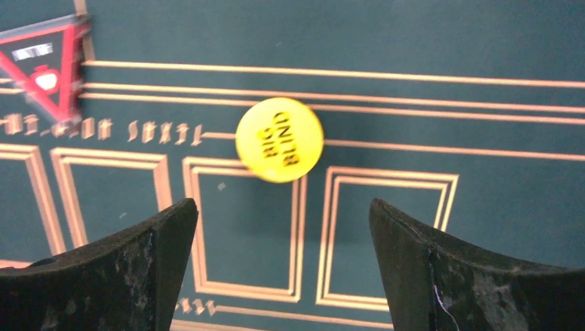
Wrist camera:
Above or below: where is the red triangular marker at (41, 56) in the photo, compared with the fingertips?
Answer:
above
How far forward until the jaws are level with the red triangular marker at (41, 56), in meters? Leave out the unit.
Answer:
0.079
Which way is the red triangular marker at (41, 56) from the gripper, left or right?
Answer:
left
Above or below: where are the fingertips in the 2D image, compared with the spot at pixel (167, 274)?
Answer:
above
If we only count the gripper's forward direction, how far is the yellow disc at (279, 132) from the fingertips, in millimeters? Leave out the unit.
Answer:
47
